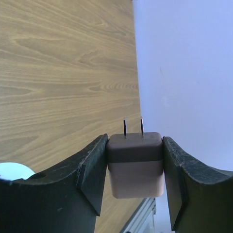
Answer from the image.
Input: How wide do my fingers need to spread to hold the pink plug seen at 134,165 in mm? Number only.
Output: 39
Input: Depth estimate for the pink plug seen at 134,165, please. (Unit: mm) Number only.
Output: 133
